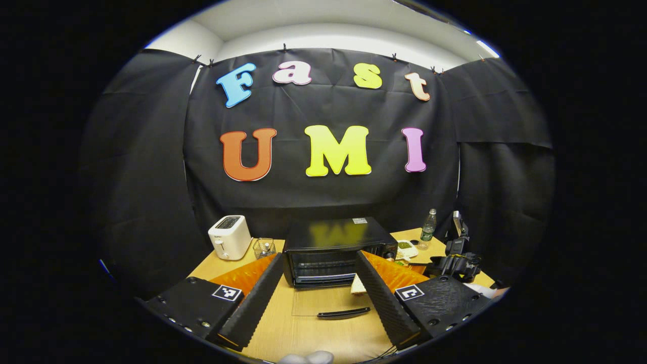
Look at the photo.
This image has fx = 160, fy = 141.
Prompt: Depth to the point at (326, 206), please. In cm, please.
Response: about 76.4 centimetres

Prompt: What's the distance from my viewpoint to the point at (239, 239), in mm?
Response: about 547 millimetres

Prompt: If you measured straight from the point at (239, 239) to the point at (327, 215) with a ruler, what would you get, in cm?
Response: about 42.5 centimetres

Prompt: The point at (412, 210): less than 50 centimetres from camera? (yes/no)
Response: no

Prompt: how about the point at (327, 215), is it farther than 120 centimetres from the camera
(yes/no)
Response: no

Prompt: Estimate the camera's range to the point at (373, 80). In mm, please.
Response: about 766 millimetres

